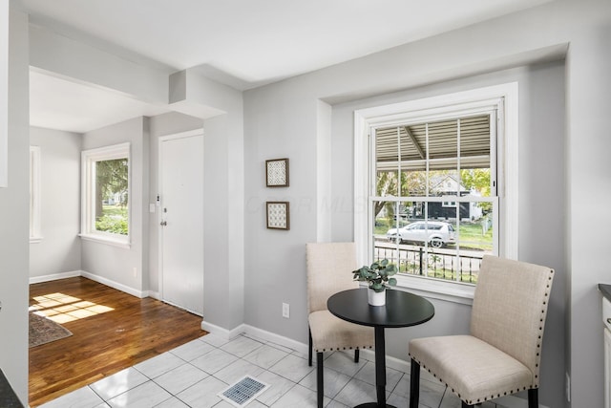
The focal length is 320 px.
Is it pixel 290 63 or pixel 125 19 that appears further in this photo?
pixel 290 63

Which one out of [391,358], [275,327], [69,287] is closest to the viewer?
[391,358]

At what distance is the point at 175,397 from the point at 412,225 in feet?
7.09

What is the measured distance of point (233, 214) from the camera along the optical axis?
3152 millimetres

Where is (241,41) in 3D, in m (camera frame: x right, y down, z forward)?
(-0.46, -1.15, 2.25)

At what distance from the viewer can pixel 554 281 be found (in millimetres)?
1987

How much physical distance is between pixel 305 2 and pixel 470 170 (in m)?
1.61

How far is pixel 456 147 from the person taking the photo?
2.39 m

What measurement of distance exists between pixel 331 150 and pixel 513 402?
226cm

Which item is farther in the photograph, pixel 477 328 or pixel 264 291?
pixel 264 291

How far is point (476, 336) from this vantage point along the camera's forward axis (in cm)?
201

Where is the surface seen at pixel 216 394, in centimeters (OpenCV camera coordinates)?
(-63, 133, 222)

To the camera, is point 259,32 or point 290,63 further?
point 290,63

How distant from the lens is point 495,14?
193 centimetres

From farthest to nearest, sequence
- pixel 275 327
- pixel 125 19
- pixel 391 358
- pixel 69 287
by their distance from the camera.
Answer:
pixel 69 287 → pixel 275 327 → pixel 391 358 → pixel 125 19

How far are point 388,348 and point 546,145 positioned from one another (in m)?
1.86

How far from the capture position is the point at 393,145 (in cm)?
269

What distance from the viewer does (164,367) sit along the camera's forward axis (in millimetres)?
2562

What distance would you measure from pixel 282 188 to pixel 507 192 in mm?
1793

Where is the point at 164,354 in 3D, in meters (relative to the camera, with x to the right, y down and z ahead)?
(-1.24, 1.32, 2.79)

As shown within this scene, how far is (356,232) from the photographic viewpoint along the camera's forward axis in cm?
277

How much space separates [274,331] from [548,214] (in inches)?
95.0

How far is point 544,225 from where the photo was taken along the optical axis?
2.02 metres
